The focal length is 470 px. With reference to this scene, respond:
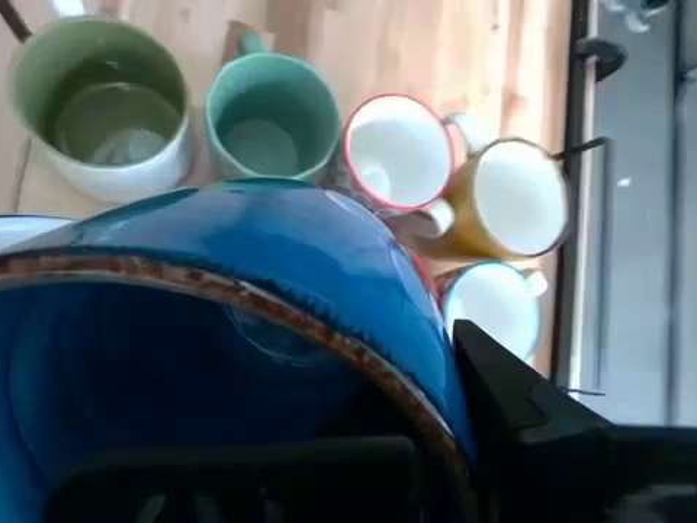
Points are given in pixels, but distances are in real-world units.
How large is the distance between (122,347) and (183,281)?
0.085 metres

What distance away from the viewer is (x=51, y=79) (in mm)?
319

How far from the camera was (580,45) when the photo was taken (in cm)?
59.2

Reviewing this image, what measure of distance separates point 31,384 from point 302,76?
0.272 m

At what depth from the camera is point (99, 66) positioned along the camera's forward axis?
336mm

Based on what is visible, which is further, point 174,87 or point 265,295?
point 174,87

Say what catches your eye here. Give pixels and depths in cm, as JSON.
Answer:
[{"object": "blue mug", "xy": [198, 320], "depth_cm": 14.8}]

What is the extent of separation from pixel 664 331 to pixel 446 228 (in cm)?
184.9

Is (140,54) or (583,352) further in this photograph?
(583,352)

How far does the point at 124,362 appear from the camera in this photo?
0.135 m

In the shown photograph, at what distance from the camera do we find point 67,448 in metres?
0.122

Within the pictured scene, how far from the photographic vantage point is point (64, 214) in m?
0.362

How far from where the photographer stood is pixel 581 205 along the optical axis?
56.4 cm

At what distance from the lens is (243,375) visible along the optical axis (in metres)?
0.146

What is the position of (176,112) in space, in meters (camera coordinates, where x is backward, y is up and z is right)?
(-0.375, 0.114, -0.130)

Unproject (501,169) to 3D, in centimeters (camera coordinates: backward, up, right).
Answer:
(-35.3, 7.1, 11.8)

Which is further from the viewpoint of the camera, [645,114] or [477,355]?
[645,114]

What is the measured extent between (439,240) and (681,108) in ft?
7.269
